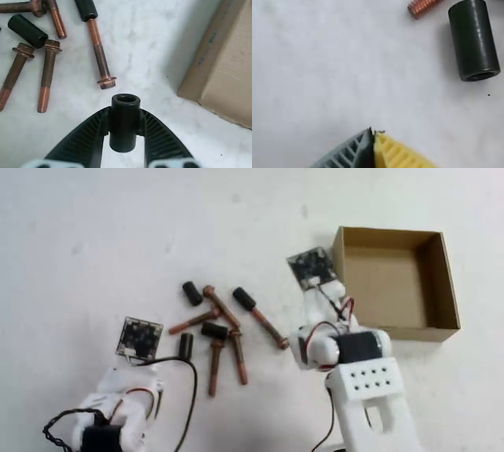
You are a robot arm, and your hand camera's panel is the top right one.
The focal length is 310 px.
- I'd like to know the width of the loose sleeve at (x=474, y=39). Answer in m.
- About 0.018 metres.
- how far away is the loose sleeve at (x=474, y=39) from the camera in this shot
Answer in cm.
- That's 14.0 centimetres.
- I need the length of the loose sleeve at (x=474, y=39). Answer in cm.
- My estimate is 3.7 centimetres.
